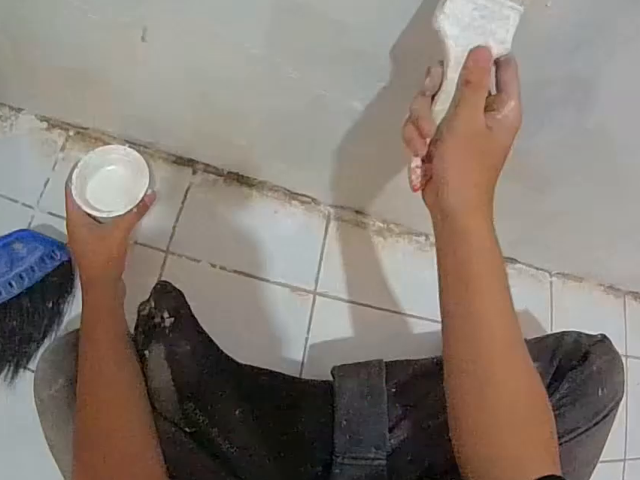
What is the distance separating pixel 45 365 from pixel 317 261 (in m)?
0.378

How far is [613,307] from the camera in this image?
0.742 m

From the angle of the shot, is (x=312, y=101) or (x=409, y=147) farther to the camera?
(x=312, y=101)

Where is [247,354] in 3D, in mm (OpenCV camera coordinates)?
(-91, 141, 555)

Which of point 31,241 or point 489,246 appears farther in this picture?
point 31,241

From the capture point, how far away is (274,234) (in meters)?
0.626

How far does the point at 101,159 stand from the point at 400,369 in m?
0.411

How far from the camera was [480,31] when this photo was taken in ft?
0.975

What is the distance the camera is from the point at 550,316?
27.39 inches

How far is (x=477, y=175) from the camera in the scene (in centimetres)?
32.1

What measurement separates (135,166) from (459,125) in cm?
35.0

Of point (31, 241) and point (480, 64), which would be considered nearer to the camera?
point (480, 64)

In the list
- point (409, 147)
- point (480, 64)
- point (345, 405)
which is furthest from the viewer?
point (345, 405)

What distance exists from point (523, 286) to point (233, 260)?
457mm

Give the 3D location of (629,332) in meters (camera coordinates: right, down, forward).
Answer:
(0.596, 0.193, 0.743)

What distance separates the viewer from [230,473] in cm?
39.6

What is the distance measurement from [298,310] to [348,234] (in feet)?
0.447

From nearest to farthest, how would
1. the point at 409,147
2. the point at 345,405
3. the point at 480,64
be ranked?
the point at 480,64 < the point at 409,147 < the point at 345,405

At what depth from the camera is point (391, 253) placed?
26.19 inches

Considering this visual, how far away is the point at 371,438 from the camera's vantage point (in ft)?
1.420

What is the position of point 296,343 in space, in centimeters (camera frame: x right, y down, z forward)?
(-3.1, 13.1, 57.9)

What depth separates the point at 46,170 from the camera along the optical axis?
56.6 centimetres

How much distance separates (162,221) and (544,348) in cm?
50.6
